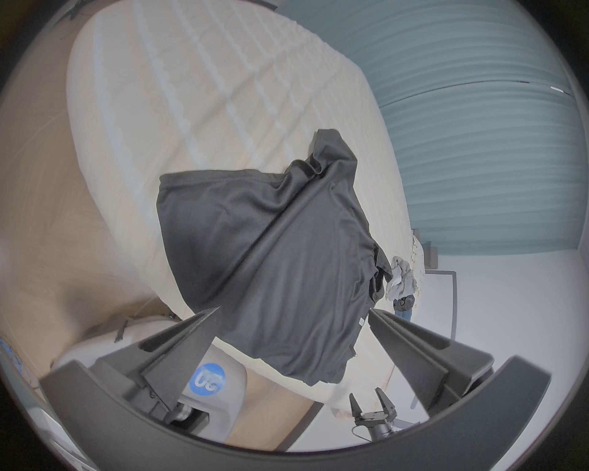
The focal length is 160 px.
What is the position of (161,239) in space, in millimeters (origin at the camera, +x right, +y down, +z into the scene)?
(-132, 5, 131)

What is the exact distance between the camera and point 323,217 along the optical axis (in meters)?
0.301

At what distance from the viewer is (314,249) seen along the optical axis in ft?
0.919

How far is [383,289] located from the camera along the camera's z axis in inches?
18.53

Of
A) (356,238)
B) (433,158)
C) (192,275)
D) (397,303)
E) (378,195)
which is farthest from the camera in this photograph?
(433,158)

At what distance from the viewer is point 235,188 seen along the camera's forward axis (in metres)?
0.175

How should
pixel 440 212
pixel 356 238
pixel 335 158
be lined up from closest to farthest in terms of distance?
pixel 335 158
pixel 356 238
pixel 440 212

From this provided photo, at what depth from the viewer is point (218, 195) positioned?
16.3 centimetres

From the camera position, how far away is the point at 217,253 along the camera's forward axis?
0.163 meters

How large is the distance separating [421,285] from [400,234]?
890 mm

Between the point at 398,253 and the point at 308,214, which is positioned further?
the point at 398,253

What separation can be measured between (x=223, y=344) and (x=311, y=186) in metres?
0.263

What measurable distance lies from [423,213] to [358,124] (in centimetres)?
144.3

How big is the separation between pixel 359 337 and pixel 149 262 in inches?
22.16

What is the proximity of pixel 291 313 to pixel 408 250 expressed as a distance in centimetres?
123.9

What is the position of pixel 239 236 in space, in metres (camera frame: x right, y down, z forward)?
(-0.064, 0.002, 0.181)

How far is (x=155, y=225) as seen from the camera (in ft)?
0.414

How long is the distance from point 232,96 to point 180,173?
14.0cm

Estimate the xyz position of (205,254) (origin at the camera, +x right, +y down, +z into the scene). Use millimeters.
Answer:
(-94, 21, 154)

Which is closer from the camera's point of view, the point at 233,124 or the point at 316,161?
the point at 233,124

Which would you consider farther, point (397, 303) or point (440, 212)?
point (440, 212)

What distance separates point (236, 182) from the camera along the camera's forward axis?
0.177m

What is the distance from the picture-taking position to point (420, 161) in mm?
1135
